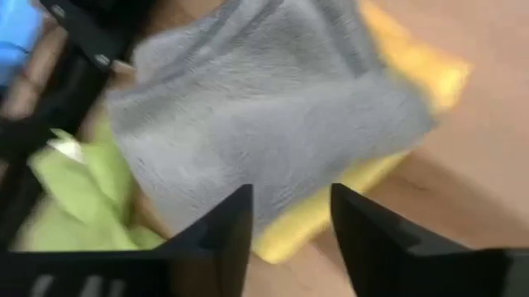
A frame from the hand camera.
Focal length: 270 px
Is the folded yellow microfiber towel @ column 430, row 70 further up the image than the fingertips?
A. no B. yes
B. yes
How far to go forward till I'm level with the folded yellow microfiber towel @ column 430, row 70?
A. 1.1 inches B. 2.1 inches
B. 2.1 inches
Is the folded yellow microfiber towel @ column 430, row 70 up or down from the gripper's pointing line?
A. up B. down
A. up
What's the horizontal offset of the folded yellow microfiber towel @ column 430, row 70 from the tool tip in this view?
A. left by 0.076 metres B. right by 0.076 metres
B. right by 0.076 metres
